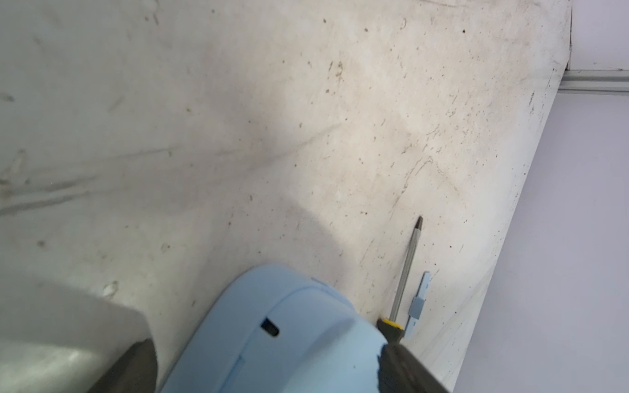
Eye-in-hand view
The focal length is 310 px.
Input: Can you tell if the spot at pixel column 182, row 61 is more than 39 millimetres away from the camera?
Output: Yes.
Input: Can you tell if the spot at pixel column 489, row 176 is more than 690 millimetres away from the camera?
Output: No.
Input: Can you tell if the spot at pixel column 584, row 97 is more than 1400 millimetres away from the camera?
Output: No.
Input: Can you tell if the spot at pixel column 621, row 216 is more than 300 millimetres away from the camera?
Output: Yes.
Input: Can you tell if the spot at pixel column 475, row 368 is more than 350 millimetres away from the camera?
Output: Yes.
